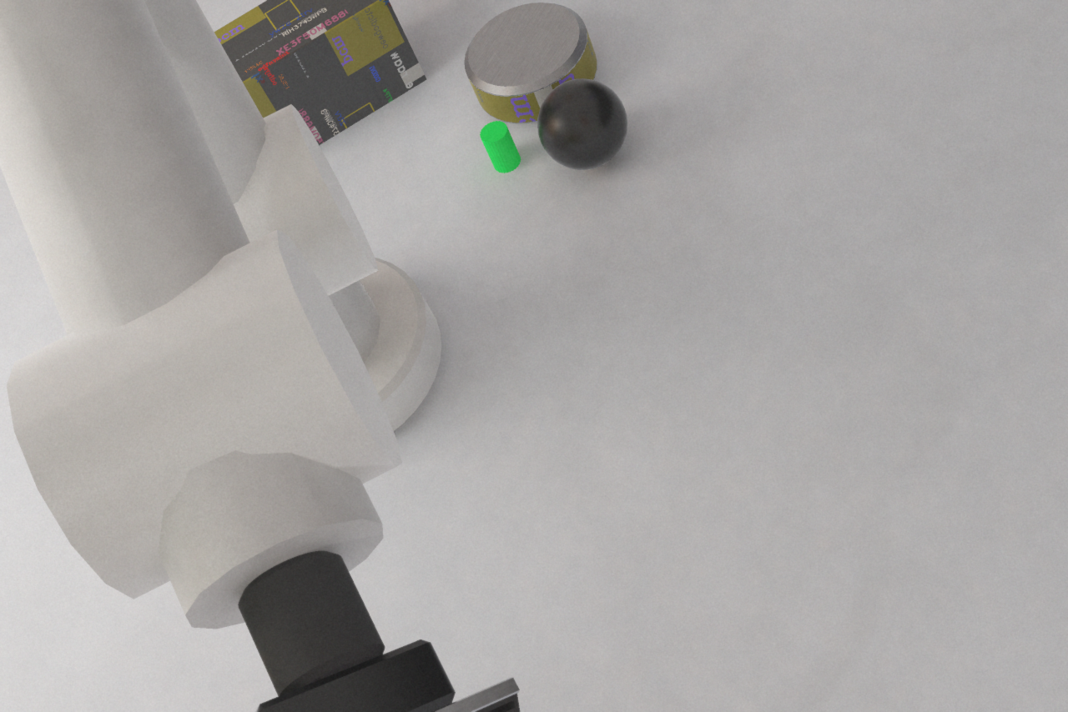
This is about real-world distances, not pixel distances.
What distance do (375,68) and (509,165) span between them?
0.128 meters

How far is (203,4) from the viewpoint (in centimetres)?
115.0

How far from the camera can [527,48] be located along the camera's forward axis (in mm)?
959

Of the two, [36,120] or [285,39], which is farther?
[285,39]

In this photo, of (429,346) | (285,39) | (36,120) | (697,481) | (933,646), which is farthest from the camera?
(285,39)

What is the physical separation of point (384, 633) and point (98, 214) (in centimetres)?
33.3

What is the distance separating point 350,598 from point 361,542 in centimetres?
2.9

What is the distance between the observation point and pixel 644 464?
0.794 meters

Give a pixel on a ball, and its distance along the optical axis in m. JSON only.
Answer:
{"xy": [582, 124], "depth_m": 0.886}

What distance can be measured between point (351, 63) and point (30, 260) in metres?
0.273

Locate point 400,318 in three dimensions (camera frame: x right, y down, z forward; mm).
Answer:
(-79, -22, 857)

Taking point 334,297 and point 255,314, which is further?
point 334,297

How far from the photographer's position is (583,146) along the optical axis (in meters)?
0.891

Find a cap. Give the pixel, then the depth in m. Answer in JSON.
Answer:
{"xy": [500, 147], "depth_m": 0.930}

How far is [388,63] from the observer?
0.998 meters

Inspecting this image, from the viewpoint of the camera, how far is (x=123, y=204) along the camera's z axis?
52.7cm

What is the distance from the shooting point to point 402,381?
0.835 m

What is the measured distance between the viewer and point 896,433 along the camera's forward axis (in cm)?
76.1

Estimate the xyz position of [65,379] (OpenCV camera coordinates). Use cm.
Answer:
(-16.4, 0.8, 50.9)
